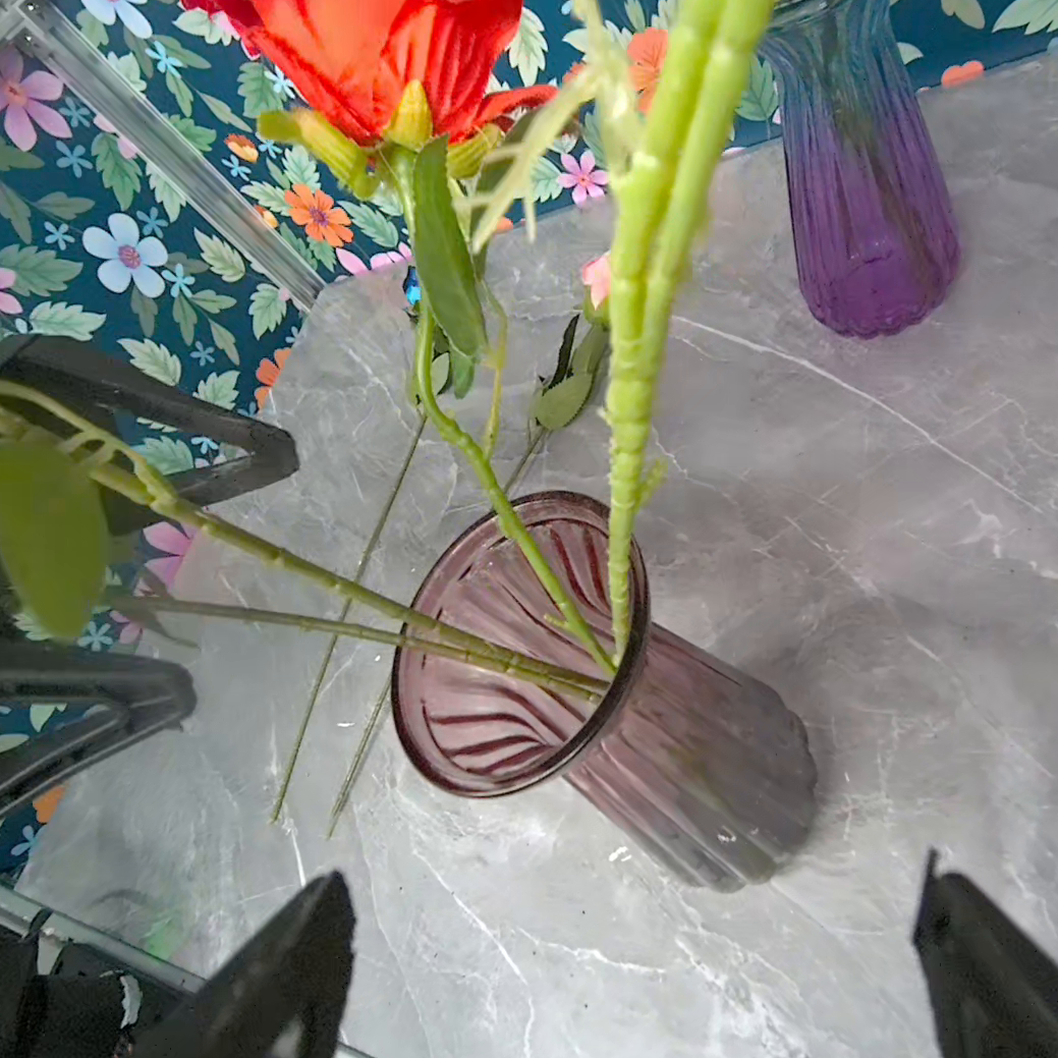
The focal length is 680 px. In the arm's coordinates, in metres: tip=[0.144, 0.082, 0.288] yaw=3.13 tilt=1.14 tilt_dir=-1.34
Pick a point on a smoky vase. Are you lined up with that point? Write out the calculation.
Smoky vase: at (666, 765)
Where the gripper would land, going straight down: (923, 987)
Gap right in the image: about -0.054 m
Gap up in the image: about 0.060 m
Image right, in the arm's axes = (cos(yaw), sin(yaw)) = (cos(3.13), sin(3.13)) = (-1.000, 0.012)
Image up, in the arm's axes = (-sin(yaw), cos(yaw)) = (-0.012, -1.000)
Move = gap right * image right + gap up * image up = -0.054 * (-1.000, 0.012) + 0.060 * (-0.012, -1.000) = (0.053, -0.061) m
Target = tip + move = (0.144, 0.082) + (0.053, -0.061) = (0.197, 0.021) m
Distance to move = sqrt(0.053^2 + (-0.061)^2) = 0.081 m
Lined up (within 0.02 m)? 0.081 >= 0.02, so no
